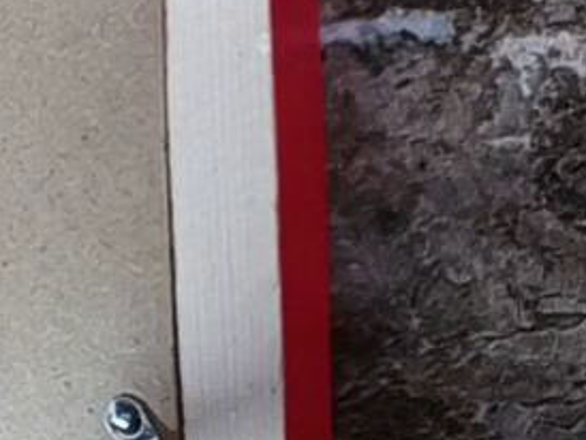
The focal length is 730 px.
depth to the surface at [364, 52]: 10.7 cm
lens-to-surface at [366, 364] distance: 11.2 cm
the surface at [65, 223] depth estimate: 11.8 cm
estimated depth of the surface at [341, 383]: 11.4 cm
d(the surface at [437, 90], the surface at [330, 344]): 4.1 cm
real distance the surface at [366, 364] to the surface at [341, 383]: 0.5 cm
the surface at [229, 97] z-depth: 10.5 cm
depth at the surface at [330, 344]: 11.1 cm
